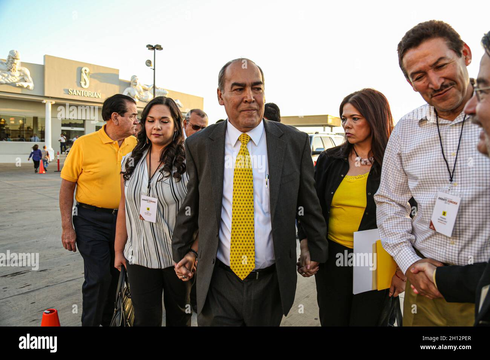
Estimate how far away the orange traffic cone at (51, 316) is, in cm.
217.8
